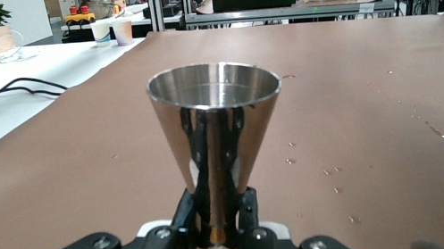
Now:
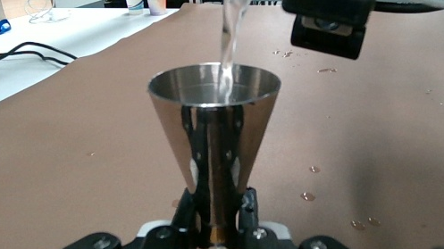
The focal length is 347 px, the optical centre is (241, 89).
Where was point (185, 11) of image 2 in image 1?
[151, 39]
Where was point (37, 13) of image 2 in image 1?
[5, 53]
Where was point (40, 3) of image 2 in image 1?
[8, 43]
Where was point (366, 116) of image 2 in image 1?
[324, 105]
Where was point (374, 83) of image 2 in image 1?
[327, 81]
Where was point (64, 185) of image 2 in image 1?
[104, 179]
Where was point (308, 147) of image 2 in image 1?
[285, 131]
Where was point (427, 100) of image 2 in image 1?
[368, 89]
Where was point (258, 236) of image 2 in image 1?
on the gripper
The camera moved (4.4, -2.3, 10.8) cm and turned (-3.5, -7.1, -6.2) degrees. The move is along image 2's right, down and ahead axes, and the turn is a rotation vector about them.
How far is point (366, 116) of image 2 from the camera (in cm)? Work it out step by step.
In image 1: (324, 105)
Lens distortion: small
Corrected for the turn = (324, 105) rotated by (3.5, 7.1, 6.2) degrees = (370, 96)
Shift in y = 96 - 116 = -20 px
Pixels from centre = 96 - 89 = 7 px
Depth = (focal length · move down - pixels from centre · move ahead) / shift = (347 · (-2.3) - 7 · 10.8) / (-20) = (-798.1 - 75.6) / (-20) = -873.7 / (-20) = 43.7 cm
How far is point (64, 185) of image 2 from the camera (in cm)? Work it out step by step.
In image 1: (104, 179)
Lens distortion: small
Corrected for the turn = (104, 179) rotated by (3.5, 7.1, 6.2) degrees = (146, 141)
Shift in x = 146 - 64 = 82 px
Pixels from centre = 146 - 241 = -95 px
Depth = (focal length · move right - pixels from centre · move ahead) / shift = (347 · 4.4 - (-95) · 10.8) / 82 = (1526.8 - (-1026)) / 82 = 2552.8 / 82 = 31.1 cm
